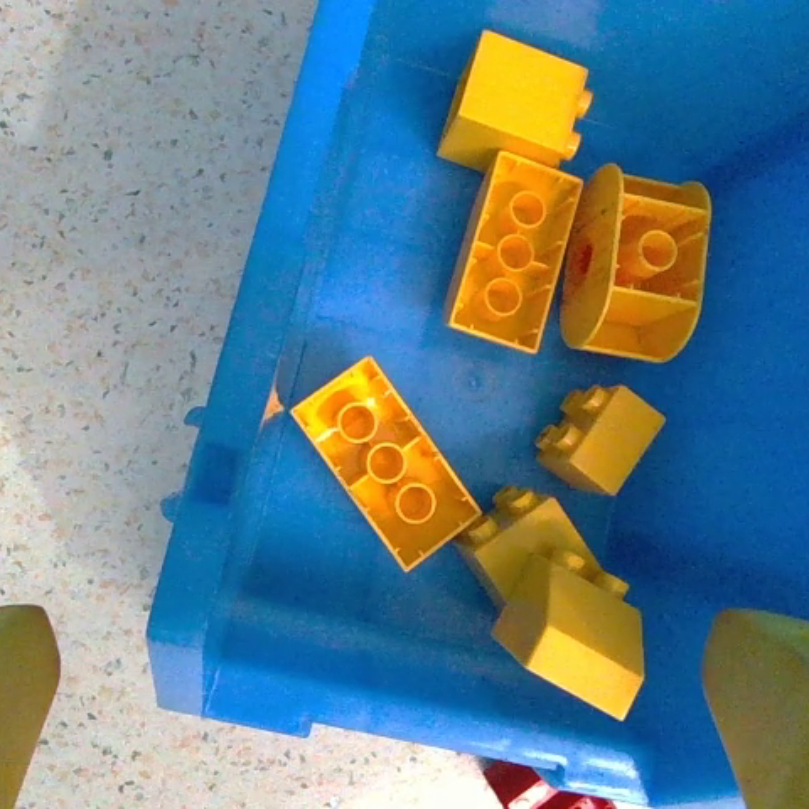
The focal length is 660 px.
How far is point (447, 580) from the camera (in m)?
0.234
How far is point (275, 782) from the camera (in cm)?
22.6
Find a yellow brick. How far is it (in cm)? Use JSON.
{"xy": [519, 100], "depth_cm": 21.6}
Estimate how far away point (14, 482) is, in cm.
22.3
